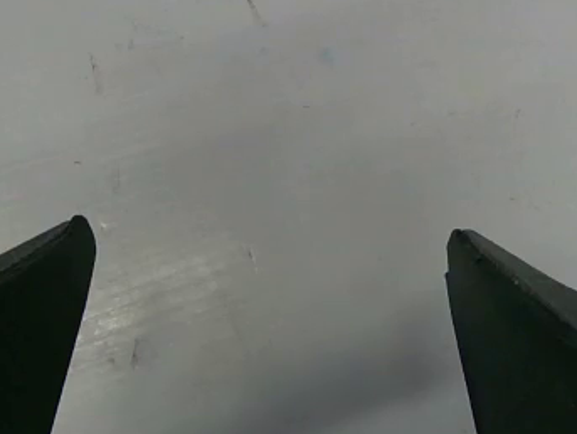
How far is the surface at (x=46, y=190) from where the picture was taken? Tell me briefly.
Depth: 23.1 centimeters.
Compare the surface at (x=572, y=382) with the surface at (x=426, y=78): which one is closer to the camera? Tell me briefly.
It's the surface at (x=572, y=382).
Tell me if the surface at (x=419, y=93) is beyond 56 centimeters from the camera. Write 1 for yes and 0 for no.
0
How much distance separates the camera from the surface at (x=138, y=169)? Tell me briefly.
It's about 23.5 centimeters away.
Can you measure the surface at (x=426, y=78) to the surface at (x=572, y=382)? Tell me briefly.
~18.2 centimeters
